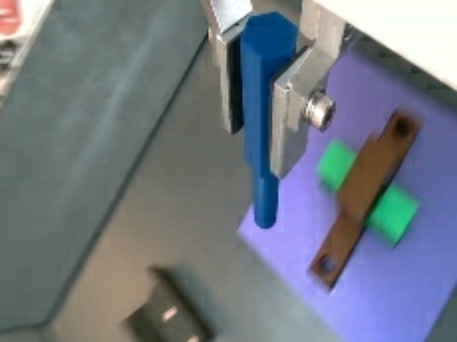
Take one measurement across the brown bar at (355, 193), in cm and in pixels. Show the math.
True size ≈ 3.6 cm
Edge pixels: (340, 185), (374, 204)
Apparent size = √((374 − 340)² + (204 − 185)²) = 39 px
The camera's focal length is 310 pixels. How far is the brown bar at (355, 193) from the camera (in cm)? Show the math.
Distance = focal length × true size / apparent size = 310 × 3.6 / 39 = 28.6 cm
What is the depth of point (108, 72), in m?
0.52
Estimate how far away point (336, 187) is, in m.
0.34
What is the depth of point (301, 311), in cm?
42.8
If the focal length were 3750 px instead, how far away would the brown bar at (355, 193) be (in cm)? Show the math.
Distance = focal length × true size / apparent size = 3750 × 3.6 / 39 = 346.2 cm
